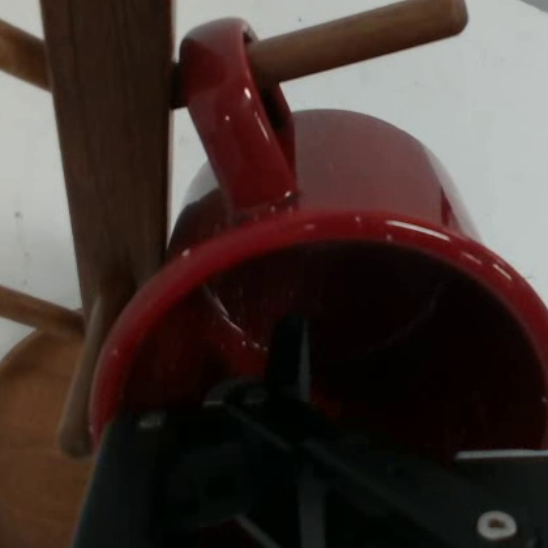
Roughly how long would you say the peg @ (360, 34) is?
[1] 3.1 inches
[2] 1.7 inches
2
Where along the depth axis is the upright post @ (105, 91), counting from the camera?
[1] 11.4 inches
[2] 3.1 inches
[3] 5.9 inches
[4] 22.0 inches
3
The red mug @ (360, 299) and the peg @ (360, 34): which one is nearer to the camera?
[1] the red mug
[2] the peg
2
